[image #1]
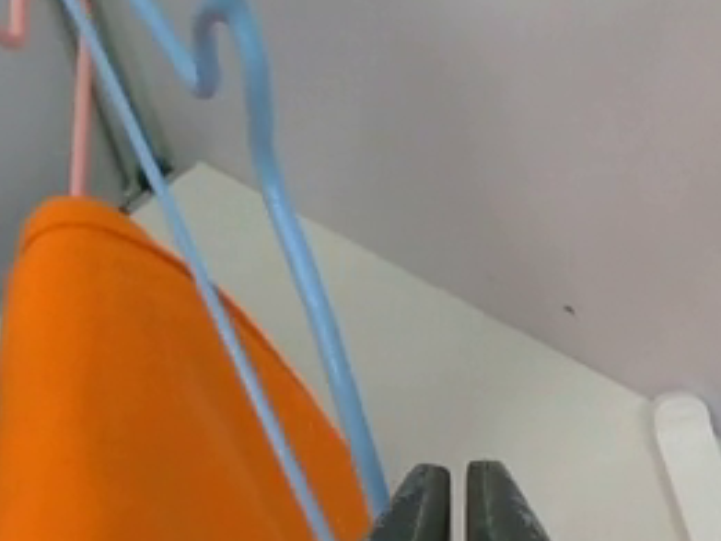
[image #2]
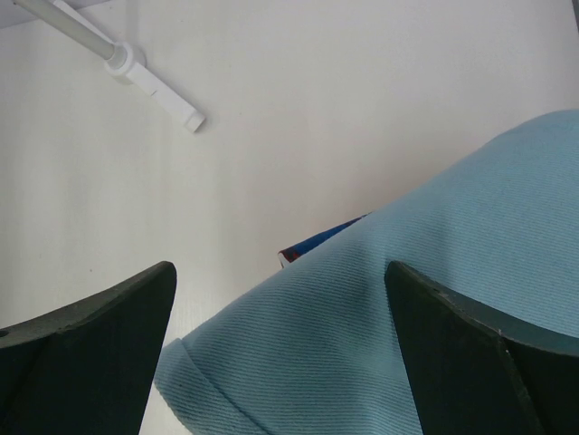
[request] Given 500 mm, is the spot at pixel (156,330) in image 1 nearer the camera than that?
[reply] Yes
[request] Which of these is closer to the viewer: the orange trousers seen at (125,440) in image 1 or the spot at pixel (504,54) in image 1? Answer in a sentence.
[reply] The orange trousers seen at (125,440) in image 1 is nearer.
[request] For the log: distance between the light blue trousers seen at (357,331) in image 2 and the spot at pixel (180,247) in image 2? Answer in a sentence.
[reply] They're about 379 mm apart.
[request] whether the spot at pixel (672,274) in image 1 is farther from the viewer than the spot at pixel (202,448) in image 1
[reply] Yes
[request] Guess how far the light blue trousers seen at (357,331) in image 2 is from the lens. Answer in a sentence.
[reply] The camera is 146 mm from the light blue trousers seen at (357,331) in image 2.
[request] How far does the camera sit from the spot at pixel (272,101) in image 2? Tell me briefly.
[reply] Depth: 485 mm.
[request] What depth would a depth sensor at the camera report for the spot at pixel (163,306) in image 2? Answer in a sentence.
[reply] The spot at pixel (163,306) in image 2 sits about 133 mm away.
